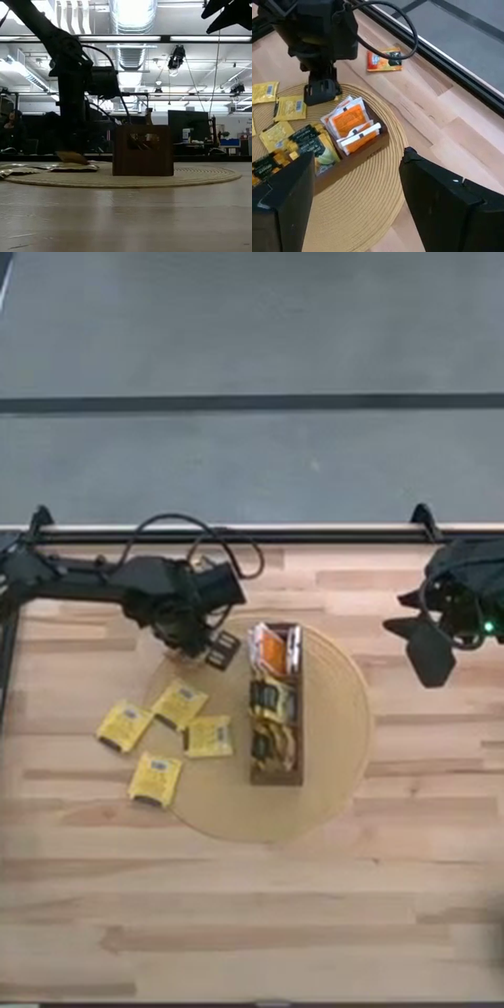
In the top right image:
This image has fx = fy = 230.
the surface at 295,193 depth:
70 mm
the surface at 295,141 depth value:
354 mm
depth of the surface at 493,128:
435 mm
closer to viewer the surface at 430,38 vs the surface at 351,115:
the surface at 351,115
